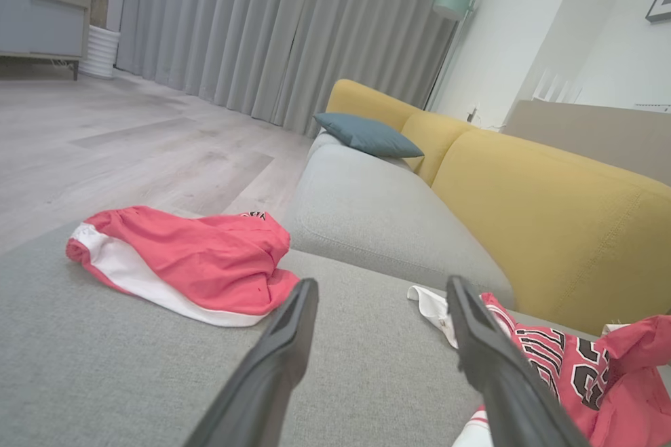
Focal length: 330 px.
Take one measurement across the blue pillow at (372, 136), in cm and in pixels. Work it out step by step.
Actual size ≈ 64.3 cm
Opposite edges: (314, 116), (423, 155)
Apparent size = √((423 − 314)² + (155 − 116)²) = 116 px
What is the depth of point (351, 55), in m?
3.27
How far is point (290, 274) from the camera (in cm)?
36.3
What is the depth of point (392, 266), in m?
0.68
